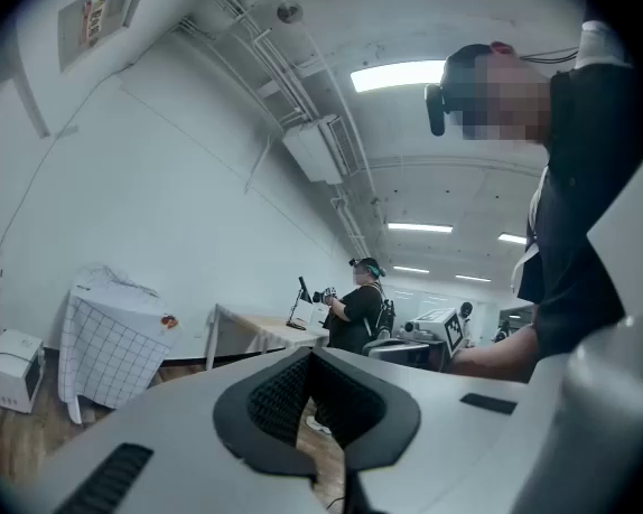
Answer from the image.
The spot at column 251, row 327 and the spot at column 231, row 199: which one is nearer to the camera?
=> The spot at column 251, row 327.
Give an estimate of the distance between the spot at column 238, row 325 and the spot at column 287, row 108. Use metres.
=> About 3.01 meters.
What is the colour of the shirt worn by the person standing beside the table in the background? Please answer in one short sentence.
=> The shirt is black.
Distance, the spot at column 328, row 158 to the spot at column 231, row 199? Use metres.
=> About 1.34 meters.
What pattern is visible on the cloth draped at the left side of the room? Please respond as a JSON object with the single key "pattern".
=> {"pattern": "grid of thin lines"}
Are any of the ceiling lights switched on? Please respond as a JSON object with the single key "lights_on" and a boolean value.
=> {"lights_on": true}
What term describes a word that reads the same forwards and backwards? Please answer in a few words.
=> A palindrome
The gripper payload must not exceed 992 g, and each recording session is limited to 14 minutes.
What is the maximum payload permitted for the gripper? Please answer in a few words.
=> 992 g
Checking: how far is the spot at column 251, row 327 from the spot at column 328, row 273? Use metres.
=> About 2.69 meters.
